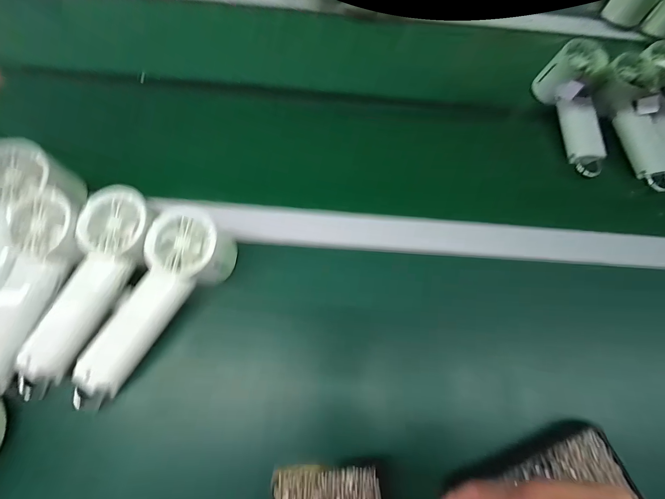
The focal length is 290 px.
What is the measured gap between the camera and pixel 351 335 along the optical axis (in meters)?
0.676

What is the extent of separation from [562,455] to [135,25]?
0.835m

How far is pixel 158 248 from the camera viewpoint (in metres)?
0.264

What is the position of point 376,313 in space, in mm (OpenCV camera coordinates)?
(102, 147, 662)

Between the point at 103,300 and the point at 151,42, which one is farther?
the point at 151,42

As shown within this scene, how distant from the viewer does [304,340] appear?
0.707 m

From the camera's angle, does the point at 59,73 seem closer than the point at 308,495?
No

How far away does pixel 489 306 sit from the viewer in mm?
447

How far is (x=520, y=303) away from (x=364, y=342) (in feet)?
1.168

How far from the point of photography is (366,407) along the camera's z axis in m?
0.606

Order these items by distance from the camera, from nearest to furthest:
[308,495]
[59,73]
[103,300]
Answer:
[308,495] < [103,300] < [59,73]

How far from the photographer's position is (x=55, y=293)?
0.876 feet

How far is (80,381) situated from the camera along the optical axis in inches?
9.54

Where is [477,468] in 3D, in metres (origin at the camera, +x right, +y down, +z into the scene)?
(0.136, 0.206, 0.271)

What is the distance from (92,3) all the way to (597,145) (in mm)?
794

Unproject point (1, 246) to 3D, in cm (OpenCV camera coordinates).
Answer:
(-31.1, -0.3, 27.3)

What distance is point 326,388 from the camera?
0.662m

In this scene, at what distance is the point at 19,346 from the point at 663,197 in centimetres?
84.5

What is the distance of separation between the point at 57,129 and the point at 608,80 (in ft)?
2.913

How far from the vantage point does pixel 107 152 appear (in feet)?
1.883

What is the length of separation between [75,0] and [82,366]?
587mm

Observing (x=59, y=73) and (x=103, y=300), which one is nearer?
(x=103, y=300)

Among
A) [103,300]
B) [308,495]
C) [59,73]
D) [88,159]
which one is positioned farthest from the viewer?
[88,159]
